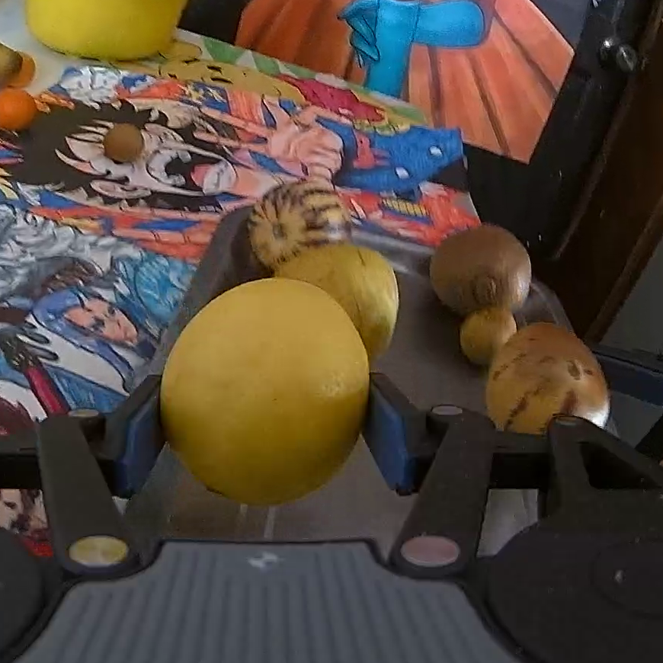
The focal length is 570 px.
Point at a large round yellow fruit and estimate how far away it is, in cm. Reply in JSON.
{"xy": [266, 379], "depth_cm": 11.7}
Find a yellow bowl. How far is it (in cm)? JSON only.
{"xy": [113, 18], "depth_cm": 50.9}
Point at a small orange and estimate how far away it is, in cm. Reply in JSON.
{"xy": [12, 107], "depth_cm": 35.7}
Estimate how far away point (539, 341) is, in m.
0.190
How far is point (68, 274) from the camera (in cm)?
24.1
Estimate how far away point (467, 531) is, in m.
0.063
